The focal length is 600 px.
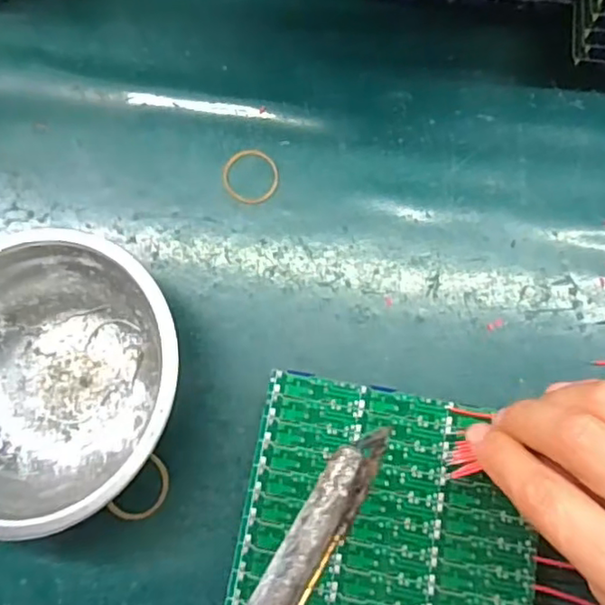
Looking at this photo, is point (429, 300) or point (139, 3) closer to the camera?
point (429, 300)

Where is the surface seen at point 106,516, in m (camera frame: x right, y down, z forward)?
(-0.091, 0.097, 0.298)

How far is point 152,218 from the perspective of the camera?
0.323m

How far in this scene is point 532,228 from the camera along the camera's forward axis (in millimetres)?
309

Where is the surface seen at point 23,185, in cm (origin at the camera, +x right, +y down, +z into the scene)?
(-15.6, -6.7, 33.4)

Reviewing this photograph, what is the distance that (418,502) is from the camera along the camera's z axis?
0.913ft

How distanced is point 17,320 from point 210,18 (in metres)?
0.202

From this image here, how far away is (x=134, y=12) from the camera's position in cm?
34.8

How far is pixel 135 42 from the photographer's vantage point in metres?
0.344

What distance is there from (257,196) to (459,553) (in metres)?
0.193

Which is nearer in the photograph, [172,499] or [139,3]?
[172,499]

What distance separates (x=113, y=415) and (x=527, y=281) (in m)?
0.216

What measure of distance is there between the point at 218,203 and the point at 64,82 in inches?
4.83

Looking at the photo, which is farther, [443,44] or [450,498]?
[443,44]

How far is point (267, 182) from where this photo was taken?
1.061ft

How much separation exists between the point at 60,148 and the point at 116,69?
58mm

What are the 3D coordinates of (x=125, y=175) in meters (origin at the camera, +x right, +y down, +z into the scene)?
(-0.098, -0.071, 0.328)

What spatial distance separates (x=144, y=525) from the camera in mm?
298

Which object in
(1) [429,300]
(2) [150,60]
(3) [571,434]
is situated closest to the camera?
(3) [571,434]

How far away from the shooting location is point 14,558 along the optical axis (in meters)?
0.297

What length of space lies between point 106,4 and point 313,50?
0.134m

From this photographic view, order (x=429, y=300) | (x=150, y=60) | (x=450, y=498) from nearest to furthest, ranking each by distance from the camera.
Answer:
1. (x=450, y=498)
2. (x=429, y=300)
3. (x=150, y=60)

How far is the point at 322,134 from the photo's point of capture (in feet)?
1.068
